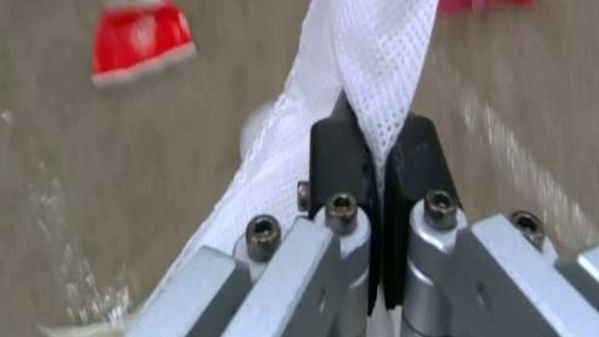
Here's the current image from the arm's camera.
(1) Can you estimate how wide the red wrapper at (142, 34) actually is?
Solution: It measures about 0.158 metres.
